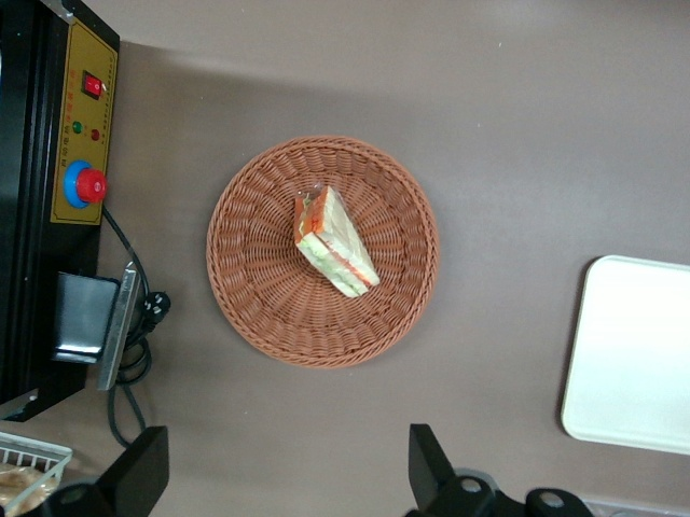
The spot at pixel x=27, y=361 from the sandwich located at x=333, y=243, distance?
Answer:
about 35.6 cm
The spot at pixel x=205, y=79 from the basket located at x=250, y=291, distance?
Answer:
about 29.5 cm
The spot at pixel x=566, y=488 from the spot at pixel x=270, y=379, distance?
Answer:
about 45.4 cm
